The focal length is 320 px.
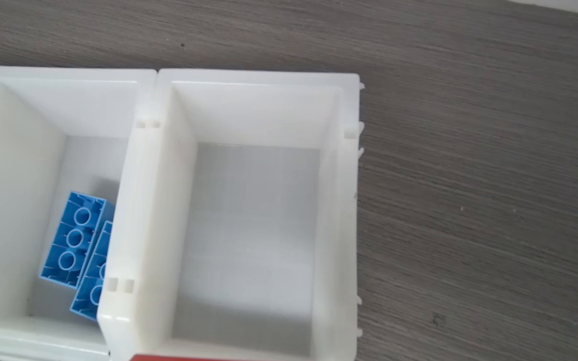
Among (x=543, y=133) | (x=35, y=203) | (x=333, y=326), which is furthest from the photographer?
(x=543, y=133)

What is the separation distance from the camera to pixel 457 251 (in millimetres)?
251

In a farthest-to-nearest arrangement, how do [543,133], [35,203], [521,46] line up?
1. [521,46]
2. [543,133]
3. [35,203]

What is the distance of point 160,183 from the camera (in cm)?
17.5

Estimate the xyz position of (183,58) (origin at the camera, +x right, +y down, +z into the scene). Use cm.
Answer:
(-10.0, -10.5, 29.4)

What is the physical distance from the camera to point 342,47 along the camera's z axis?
1.000ft

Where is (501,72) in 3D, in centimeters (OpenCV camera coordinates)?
(16.6, -8.0, 30.1)

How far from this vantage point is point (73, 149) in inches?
9.97

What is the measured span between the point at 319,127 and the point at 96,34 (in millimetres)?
244

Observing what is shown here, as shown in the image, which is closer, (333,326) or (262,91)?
(333,326)

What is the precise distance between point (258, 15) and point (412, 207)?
0.695ft

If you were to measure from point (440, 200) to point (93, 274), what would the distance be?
0.853 feet

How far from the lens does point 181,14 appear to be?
1.023 feet

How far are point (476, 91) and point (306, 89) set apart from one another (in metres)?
0.172

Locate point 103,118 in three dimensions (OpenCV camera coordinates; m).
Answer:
(-0.142, -0.044, 0.228)

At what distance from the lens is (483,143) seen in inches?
10.99

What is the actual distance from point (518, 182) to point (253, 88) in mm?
210

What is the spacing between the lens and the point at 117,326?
0.148m

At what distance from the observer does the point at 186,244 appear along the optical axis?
0.764 feet

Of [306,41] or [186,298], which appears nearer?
[186,298]

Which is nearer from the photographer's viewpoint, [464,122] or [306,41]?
[464,122]

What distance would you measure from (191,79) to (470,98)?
0.225 meters

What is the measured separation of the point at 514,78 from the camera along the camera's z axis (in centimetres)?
30.0
